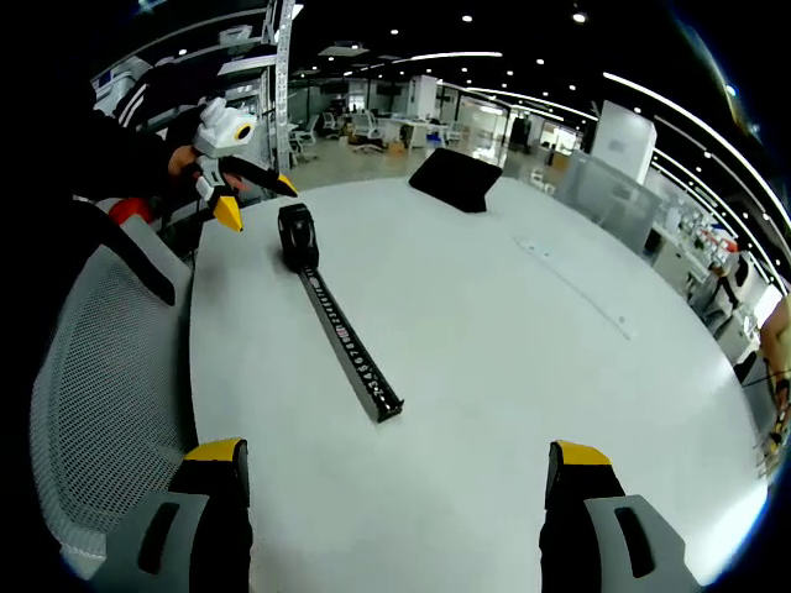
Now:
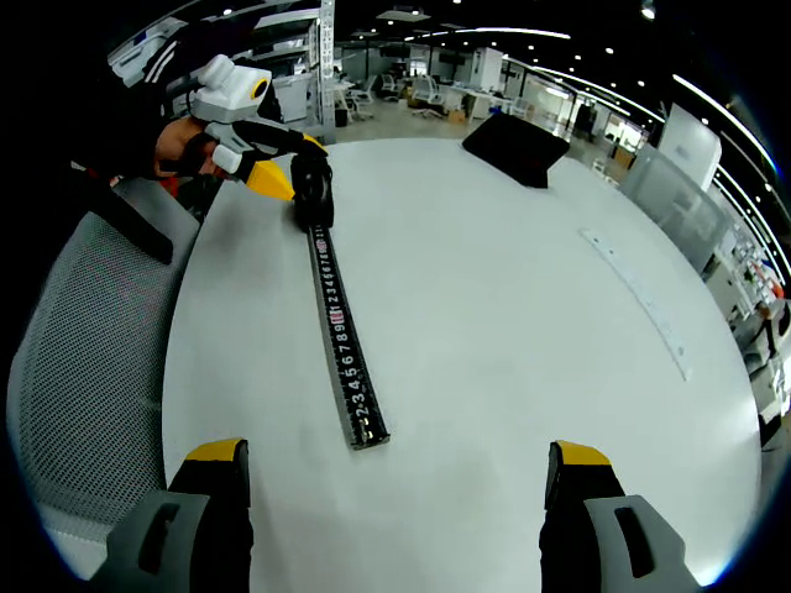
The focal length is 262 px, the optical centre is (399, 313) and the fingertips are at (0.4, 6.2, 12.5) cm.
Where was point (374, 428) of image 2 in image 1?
[390, 401]
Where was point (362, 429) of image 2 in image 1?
[381, 404]
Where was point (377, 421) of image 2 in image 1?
[391, 396]
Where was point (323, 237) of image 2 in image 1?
[313, 275]
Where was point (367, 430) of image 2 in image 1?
[385, 404]
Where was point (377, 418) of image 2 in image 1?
[391, 394]
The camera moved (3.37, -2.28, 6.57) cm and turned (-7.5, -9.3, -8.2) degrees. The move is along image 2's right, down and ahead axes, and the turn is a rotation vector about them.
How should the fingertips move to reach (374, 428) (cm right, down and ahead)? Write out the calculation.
Same point in image 1: (390, 401)
Lens distortion: small
Without the rotation = (390, 401) rotated by (7.5, 9.3, 8.2) degrees = (422, 365)
Parallax in y = 365 − 428 = -63 px
Pixels from centre = 365 − 313 = 52 px
Depth = (focal length × move down − pixels from centre × move ahead) / parallax = (262 × (-2.28) − 52 × 6.57) / (-63) = (-597.36 − 341.64) / (-63) = -939 / (-63) = 14.9 cm
Right of the camera ≈ -1.5 cm
Down from the camera ≈ 7.0 cm
Offset = (right, down, depth) − fingertips = (-1.5, 7.0, 14.9) − (0.4, 6.2, 12.5) = (-1.9, 0.8, 2.4) cm
Is that point where the fingertips would close? no
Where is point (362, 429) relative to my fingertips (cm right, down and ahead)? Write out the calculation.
Same point in image 1: (381, 404)
Lens distortion: small
Without the rotation = (381, 404) rotated by (7.5, 9.3, 8.2) degrees = (413, 367)
Parallax in y = 367 − 429 = -62 px
Pixels from centre = 367 − 313 = 54 px
Depth = (focal length × move down − pixels from centre × move ahead) / parallax = (262 × (-2.28) − 54 × 6.57) / (-62) = (-597.36 − 354.78) / (-62) = -952.14 / (-62) = 15.4 cm
Right of the camera ≈ -2.3 cm
Down from the camera ≈ 7.3 cm
Offset = (right, down, depth) − fingertips = (-2.3, 7.3, 15.4) − (0.4, 6.2, 12.5) = (-2.7, 1.1, 2.9) cm
Is that point where the fingertips would close? no
